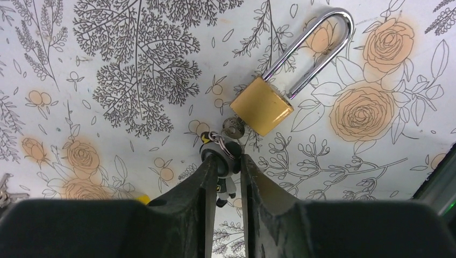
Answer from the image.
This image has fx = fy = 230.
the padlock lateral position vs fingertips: Right: 2 cm
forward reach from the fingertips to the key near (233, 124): 2 cm
